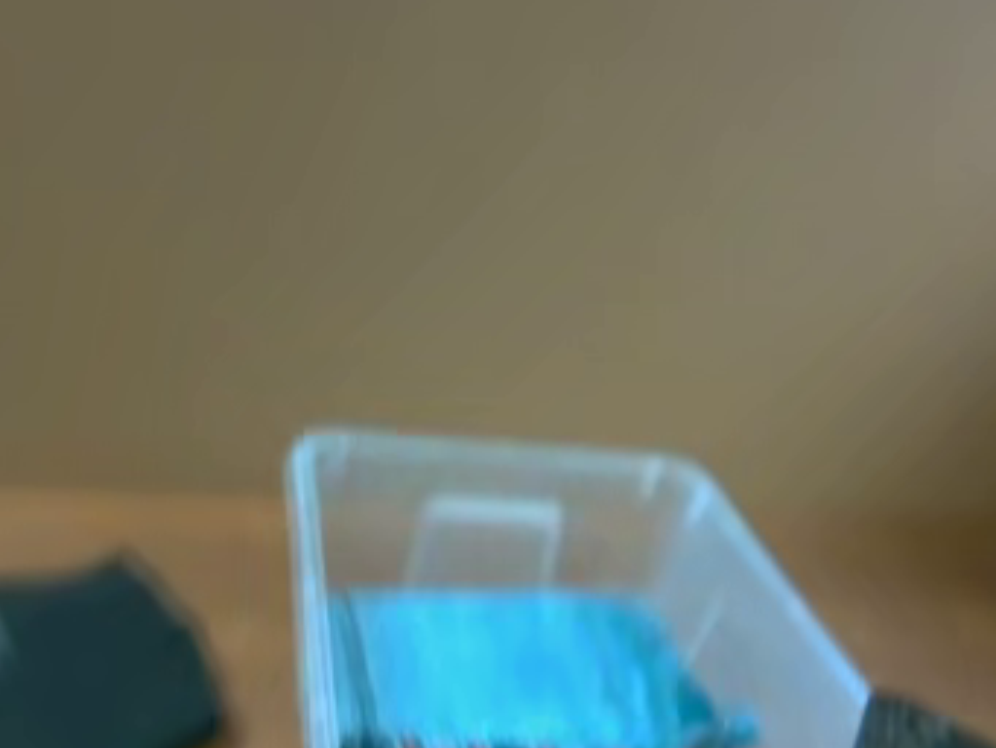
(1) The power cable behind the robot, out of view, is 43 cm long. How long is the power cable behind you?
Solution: The power cable is 43 cm long.
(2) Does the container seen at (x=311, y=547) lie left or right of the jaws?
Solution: Left
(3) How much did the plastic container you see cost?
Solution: I can't tell its price from the photo.
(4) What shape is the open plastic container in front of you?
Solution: It is roughly rectangular, with rounded corners.
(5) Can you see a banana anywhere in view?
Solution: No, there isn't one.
